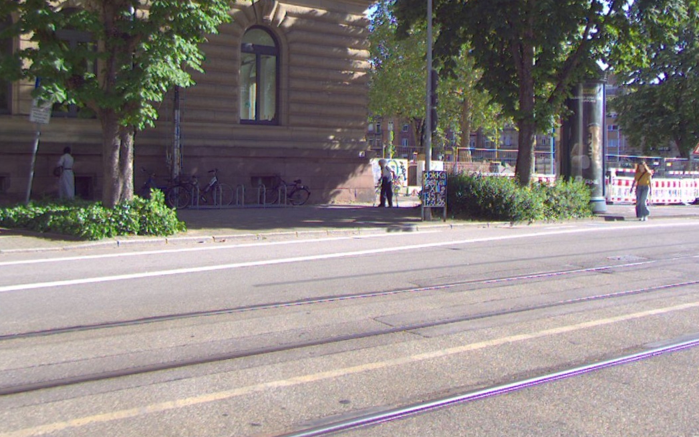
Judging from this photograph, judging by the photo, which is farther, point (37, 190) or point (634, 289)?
point (37, 190)

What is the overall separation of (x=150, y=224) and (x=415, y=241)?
505 cm

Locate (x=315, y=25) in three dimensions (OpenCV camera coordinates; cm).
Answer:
(-114, -618, 2139)

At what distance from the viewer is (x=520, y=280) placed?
831cm

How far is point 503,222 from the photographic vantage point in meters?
16.7

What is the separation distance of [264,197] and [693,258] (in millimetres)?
12268

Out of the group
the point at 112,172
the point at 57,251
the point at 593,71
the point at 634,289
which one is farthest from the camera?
the point at 593,71

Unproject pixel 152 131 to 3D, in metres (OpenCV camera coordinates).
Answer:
(-5.66, -2.38, 18.33)

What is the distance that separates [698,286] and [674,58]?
213 ft

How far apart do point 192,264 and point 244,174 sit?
11404 mm

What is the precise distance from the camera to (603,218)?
59.4 feet

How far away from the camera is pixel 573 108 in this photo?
2111 cm

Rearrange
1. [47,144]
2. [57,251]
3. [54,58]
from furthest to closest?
[47,144] > [54,58] > [57,251]

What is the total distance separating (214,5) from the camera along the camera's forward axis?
48.7ft

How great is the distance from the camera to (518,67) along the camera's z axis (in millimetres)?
19364

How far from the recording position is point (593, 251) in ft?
37.2

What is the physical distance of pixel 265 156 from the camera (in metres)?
20.5

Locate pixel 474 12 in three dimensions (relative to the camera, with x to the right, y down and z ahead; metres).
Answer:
(3.42, -5.45, 17.93)

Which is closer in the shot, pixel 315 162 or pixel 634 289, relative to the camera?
pixel 634 289

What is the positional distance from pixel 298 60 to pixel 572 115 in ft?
29.1

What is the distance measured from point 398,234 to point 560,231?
3.74 m

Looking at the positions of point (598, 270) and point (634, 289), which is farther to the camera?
point (598, 270)

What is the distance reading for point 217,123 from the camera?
1960 cm
